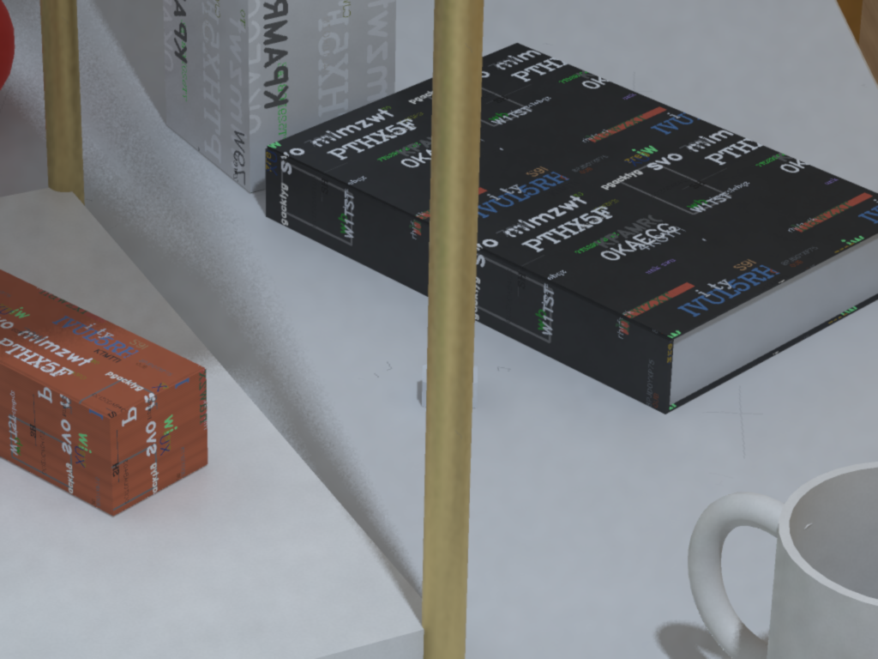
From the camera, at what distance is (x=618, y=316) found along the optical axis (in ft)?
3.679

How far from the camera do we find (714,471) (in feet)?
3.573

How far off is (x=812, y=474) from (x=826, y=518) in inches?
6.17

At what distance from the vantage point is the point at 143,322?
114.1 cm

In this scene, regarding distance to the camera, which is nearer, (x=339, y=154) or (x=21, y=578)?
(x=21, y=578)

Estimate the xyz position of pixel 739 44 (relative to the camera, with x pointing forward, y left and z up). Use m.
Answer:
(1.395, -0.130, 0.124)

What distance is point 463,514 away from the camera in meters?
0.957

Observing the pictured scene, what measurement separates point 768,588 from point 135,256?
30.9 centimetres

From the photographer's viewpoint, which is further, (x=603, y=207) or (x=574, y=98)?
(x=574, y=98)

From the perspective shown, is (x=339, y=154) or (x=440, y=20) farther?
(x=339, y=154)

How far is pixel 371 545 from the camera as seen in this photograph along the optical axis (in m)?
1.019

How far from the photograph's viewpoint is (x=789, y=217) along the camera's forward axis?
1187 millimetres

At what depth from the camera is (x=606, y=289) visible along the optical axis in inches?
44.73

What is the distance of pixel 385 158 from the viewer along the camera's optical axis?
1.223m

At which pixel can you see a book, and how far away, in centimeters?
(597, 225), 117.9 centimeters

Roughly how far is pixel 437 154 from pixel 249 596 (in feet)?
0.565

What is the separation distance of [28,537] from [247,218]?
25.6 cm

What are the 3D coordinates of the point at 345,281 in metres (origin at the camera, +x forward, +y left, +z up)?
(1.201, 0.035, 0.018)
